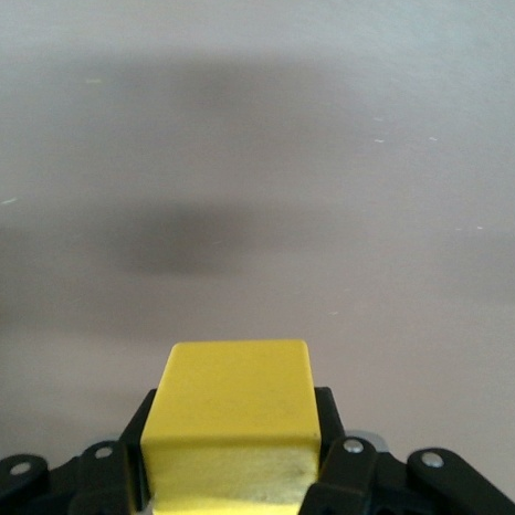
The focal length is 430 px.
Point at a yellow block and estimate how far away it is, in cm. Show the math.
Position in the image: (232, 438)
Edges: (145, 427), (318, 427)
Apparent size = 318 - 145 = 173 px
True size ≈ 4.8 cm
Distance from the camera = focal length · true size / apparent size = 430 · 4.8 / 173 = 11.9 cm
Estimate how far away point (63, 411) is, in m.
0.470
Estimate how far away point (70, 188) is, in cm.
36.2
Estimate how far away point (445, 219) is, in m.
0.332
